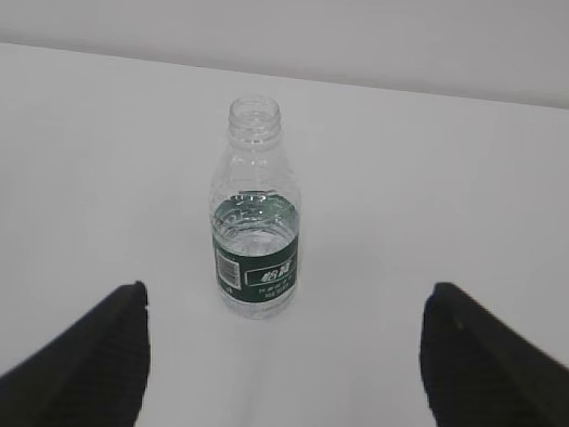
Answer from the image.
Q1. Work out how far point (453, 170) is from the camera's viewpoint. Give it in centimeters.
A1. Roughly 51.5cm

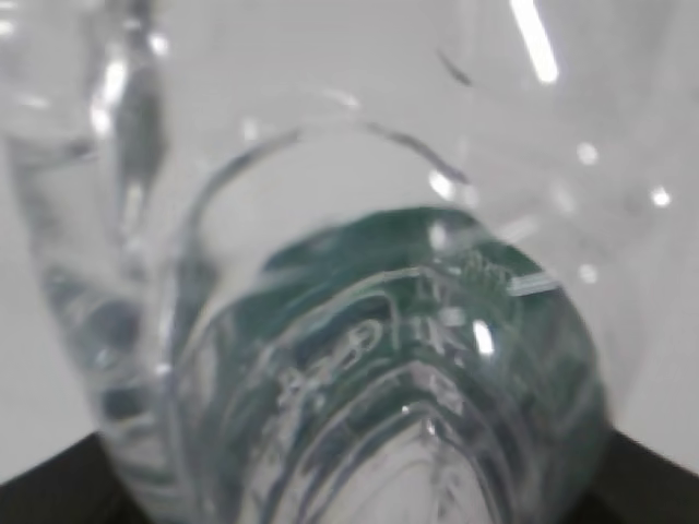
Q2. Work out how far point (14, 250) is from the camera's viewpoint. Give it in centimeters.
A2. Roughly 30.1cm

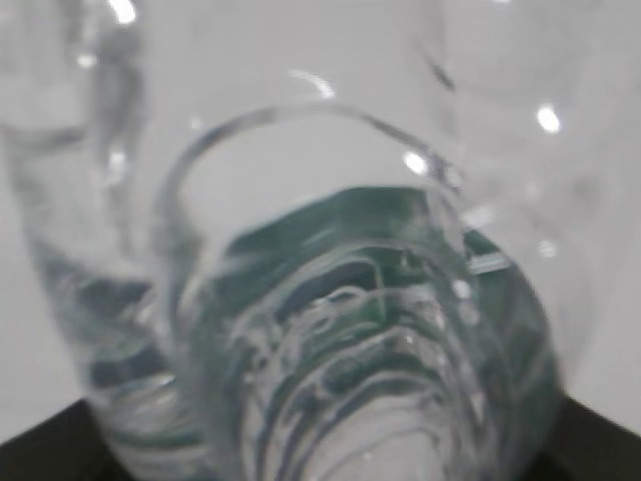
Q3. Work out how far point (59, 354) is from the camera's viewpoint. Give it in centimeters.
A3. Roughly 30.4cm

